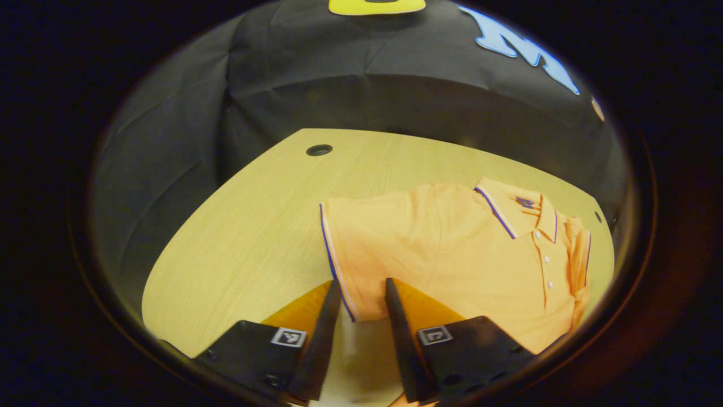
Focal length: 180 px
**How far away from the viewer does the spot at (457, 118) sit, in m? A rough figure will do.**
0.35

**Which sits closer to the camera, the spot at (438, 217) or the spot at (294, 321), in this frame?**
spot at (294, 321)

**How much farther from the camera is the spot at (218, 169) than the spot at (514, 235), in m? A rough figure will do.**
0.40

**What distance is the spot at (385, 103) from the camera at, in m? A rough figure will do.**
0.39

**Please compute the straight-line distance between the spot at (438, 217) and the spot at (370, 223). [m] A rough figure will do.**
0.08

